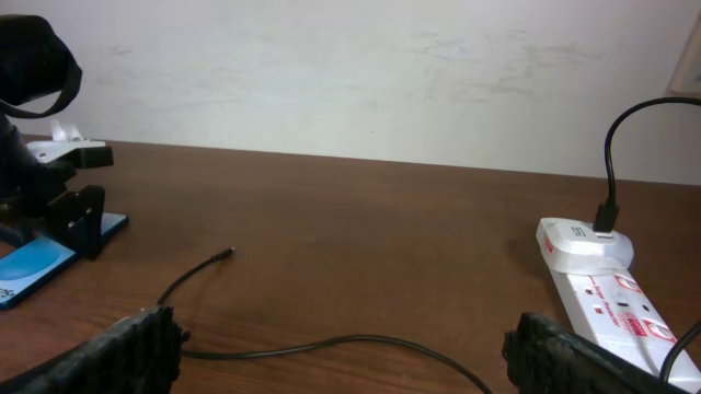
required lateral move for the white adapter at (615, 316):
right
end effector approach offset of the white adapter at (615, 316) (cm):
14.6
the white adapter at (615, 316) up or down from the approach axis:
down
